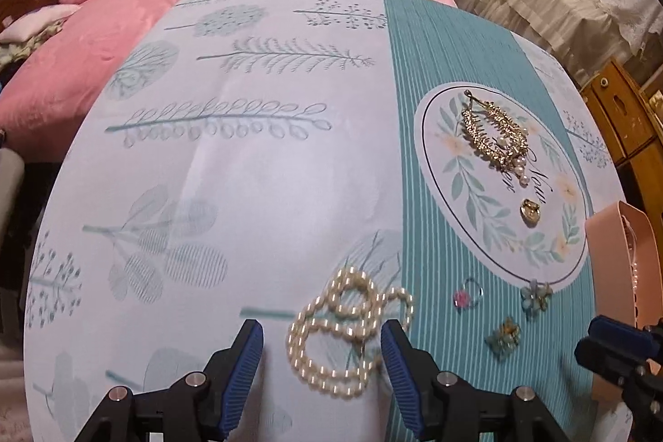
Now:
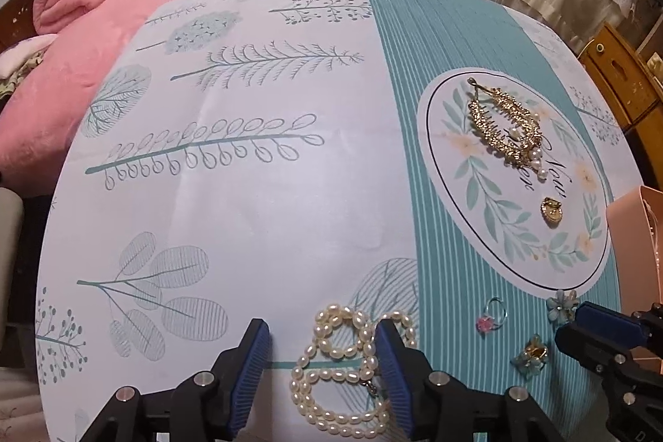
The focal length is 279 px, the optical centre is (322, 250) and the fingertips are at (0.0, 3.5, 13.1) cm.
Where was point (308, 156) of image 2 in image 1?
[316, 137]
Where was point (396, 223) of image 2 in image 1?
[387, 200]
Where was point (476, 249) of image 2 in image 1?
[457, 234]
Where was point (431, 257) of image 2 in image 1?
[416, 234]
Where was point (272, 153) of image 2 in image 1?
[285, 131]
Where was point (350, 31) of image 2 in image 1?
[365, 38]
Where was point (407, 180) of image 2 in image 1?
[400, 167]
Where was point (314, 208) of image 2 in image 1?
[318, 180]
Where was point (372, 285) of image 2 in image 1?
[361, 251]
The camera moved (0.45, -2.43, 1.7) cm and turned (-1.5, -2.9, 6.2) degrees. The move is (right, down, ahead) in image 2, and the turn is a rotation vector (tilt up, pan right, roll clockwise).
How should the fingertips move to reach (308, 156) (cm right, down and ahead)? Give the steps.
Match in image 1: (316, 137)
Lens distortion: too large to triangulate
Estimated depth ~ 15.7 cm
Right of the camera ~ -0.9 cm
Down from the camera ~ -5.5 cm
Offset = (right, down, depth) - fingertips = (-0.9, -5.5, 15.7) - (0.0, 3.5, 13.1) = (-0.9, -9.0, 2.6) cm
Would closing now pinch that exact spot? no
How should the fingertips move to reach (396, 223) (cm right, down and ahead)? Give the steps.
Match in image 1: (387, 200)
Lens distortion: small
Without the rotation = (387, 200) rotated by (1.5, 2.9, -6.2) degrees = (396, 184)
Disparity in y = 184 - 223 = -39 px
Pixels from centre = 184 - 250 = -66 px
Depth = (focal length * move down - pixels from centre * move ahead) / disparity = (279 * (-2.43) - (-66) * 1.7) / (-39) = (-677.97 - (-112.2)) / (-39) = -565.77 / (-39) = 14.5 cm
Right of the camera = (x - centre x) * depth / focal length = (396 - 322) * 14.5 / 279 = 3.8 cm
Down from the camera = (y - centre y) * depth / focal length = (223 - 250) * 14.5 / 279 = -1.4 cm
Offset = (right, down, depth) - fingertips = (3.8, -1.4, 14.5) - (0.0, 3.5, 13.1) = (3.8, -4.9, 1.4) cm
Would closing now pinch that exact spot? no
